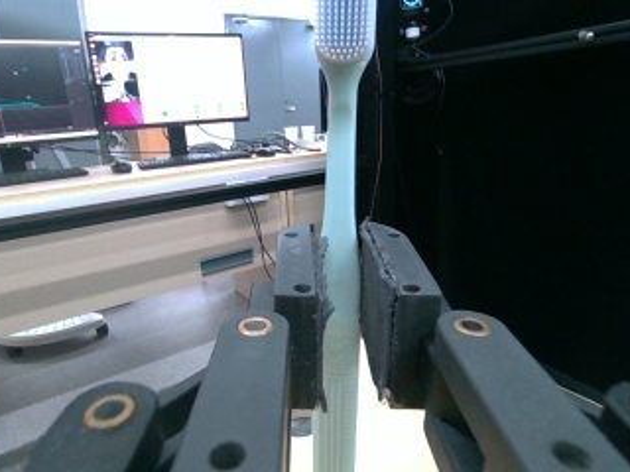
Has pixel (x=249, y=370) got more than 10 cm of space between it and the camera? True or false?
False.
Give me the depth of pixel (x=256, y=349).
Its depth is about 6.5 cm.
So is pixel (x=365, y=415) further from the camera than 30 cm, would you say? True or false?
True.
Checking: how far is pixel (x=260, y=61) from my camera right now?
Around 343.1 cm.
